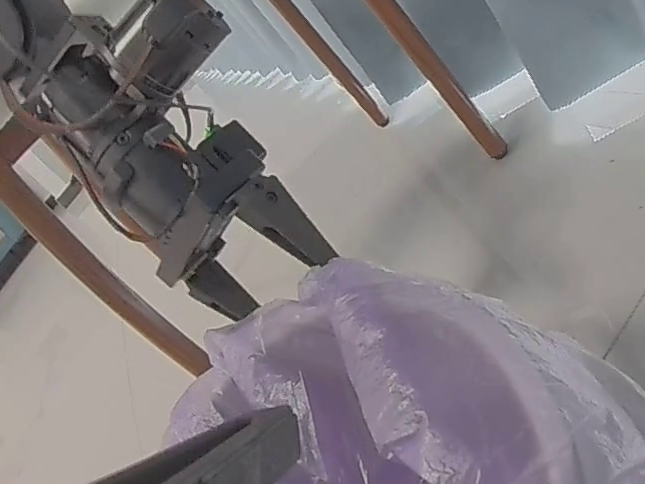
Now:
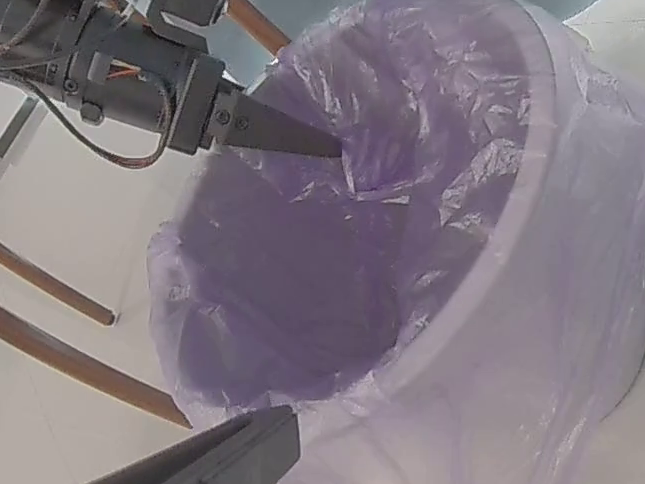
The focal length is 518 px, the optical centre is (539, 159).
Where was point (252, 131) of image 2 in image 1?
moved
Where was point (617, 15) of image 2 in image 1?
out of view
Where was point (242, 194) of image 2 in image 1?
moved
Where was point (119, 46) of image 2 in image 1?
moved
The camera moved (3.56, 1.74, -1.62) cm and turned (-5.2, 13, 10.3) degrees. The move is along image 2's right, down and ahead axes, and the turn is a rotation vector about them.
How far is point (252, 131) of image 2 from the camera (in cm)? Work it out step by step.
In image 1: it moved, so can't triangulate
Depth ≈ 26.9 cm
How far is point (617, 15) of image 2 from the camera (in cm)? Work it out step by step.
In image 1: out of view, so can't triangulate
Depth ≈ 55.4 cm
